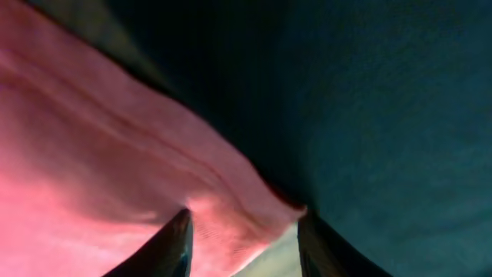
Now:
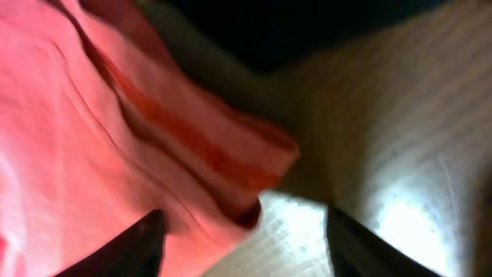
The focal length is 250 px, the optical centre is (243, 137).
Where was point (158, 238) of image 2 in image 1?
on the gripper
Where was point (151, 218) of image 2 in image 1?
on the gripper
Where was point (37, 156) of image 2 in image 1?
out of view
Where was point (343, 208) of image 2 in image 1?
on the gripper
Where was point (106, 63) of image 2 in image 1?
out of view
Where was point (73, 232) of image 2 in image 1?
out of view
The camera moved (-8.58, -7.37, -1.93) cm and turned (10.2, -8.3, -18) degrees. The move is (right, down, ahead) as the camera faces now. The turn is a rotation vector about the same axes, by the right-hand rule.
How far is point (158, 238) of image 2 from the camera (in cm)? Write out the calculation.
Match in image 1: it moves with the camera, so can't triangulate
Estimated depth ≈ 8.9 cm
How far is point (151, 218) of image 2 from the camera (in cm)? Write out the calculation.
Match in image 1: it moves with the camera, so can't triangulate
Estimated depth ≈ 8.3 cm
